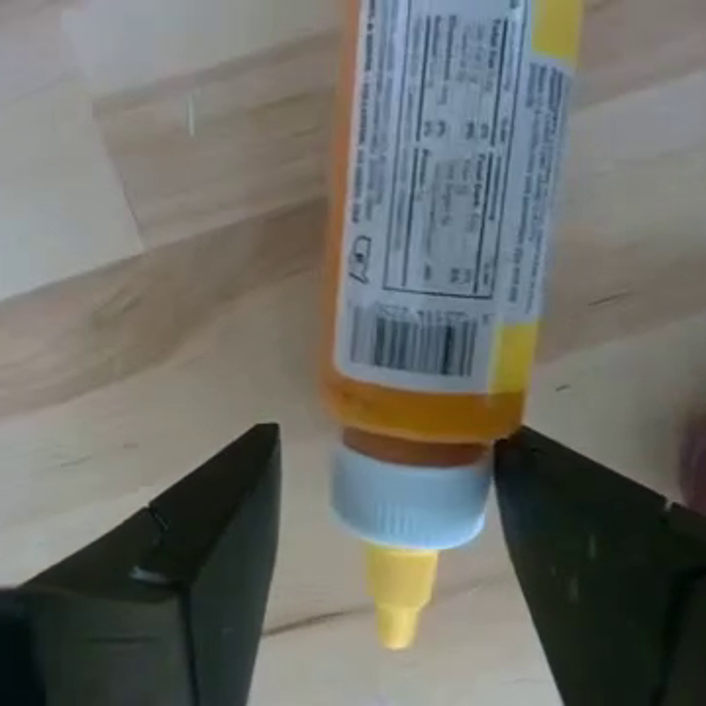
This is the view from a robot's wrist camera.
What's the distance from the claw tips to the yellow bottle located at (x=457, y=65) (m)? 0.062 m
